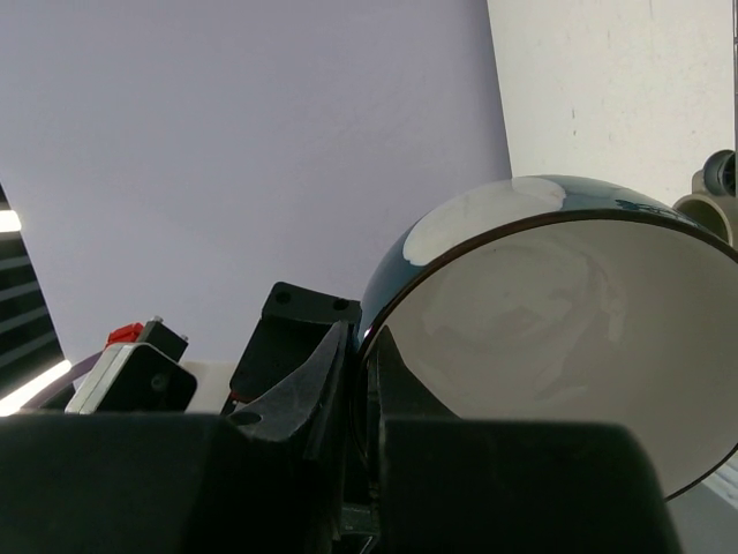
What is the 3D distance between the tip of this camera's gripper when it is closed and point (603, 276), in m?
0.09

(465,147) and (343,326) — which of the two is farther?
(465,147)

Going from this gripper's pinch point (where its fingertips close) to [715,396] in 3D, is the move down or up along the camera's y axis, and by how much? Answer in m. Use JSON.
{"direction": "down", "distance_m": 0.021}

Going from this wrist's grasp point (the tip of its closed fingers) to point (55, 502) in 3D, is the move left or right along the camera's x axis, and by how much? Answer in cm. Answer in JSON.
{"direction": "left", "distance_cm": 1.6}

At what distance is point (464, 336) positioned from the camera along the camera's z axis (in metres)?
0.18

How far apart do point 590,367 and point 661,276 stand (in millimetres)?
45

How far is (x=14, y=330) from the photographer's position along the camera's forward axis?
1793 mm

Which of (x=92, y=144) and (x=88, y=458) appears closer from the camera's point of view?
(x=88, y=458)

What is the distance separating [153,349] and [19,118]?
78.1 centimetres

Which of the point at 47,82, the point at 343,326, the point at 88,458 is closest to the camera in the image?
the point at 88,458

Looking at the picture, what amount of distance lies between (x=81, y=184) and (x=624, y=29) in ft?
2.73

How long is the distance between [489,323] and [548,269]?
30mm

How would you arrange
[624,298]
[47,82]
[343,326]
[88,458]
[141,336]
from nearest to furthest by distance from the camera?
[88,458]
[343,326]
[624,298]
[141,336]
[47,82]

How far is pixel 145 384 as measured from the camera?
0.21 meters

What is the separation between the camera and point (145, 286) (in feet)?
2.70

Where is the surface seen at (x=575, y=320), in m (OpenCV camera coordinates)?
(0.075, 0.017, 0.170)

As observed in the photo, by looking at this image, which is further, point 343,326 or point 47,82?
point 47,82

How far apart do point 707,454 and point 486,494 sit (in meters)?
0.16

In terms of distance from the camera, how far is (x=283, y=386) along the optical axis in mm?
91

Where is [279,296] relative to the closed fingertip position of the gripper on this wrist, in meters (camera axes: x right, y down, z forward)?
(-0.046, -0.008, 0.090)

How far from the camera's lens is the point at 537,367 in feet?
0.58

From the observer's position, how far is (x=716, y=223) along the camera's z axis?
348 millimetres

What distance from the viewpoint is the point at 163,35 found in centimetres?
74.1

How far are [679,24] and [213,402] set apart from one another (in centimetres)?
47.6

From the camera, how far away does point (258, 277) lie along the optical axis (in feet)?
2.75

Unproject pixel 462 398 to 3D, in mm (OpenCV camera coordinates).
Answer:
(33, 48, 177)

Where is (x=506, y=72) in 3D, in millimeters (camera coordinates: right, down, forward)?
(213, -336, 743)
